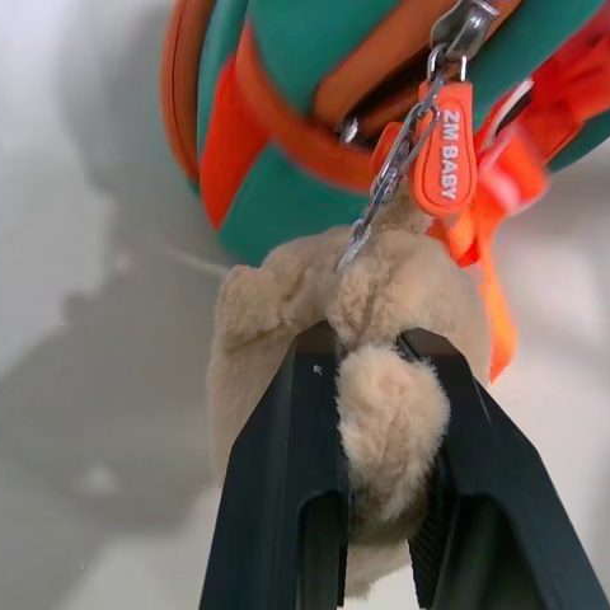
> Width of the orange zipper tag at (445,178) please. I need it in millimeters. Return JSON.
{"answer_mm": 10}
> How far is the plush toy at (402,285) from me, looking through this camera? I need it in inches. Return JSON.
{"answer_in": 3.6}
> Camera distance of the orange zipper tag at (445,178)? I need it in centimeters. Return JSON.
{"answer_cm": 8.9}
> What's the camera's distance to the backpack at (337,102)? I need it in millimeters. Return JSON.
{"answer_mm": 118}
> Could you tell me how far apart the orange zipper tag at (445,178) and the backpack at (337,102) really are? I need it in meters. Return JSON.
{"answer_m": 0.044}
